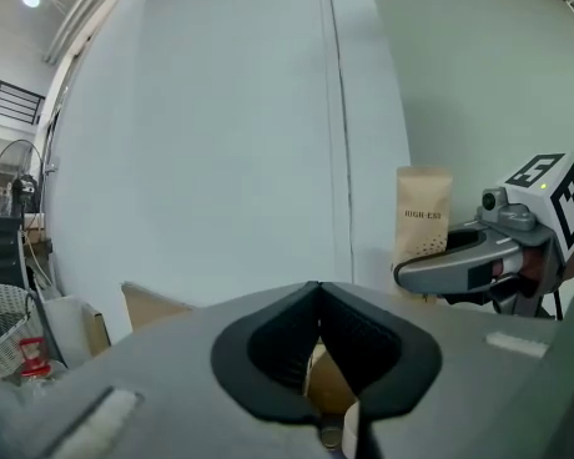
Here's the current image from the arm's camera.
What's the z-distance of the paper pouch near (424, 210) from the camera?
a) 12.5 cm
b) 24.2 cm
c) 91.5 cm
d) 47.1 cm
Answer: a) 12.5 cm
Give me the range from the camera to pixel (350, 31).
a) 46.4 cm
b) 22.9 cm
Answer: b) 22.9 cm
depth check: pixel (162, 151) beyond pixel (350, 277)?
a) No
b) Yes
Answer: b) Yes
